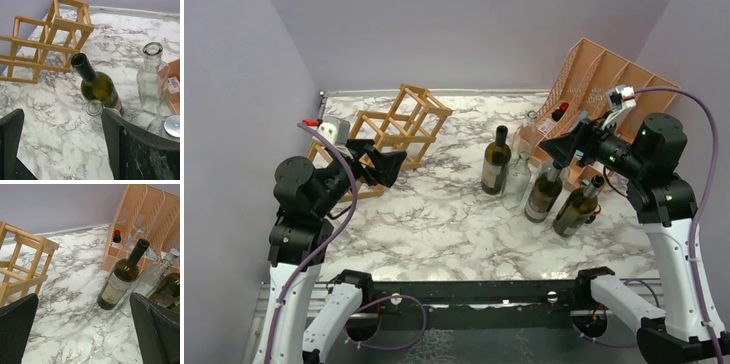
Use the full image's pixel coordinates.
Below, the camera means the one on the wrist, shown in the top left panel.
Estimate the left/right move needed to align the gripper with the silver lid at pixel (x=174, y=127). Measure in cm. Positive means left.
-15.4
Estimate depth: the silver lid at pixel (x=174, y=127). Measure in cm.
22.8
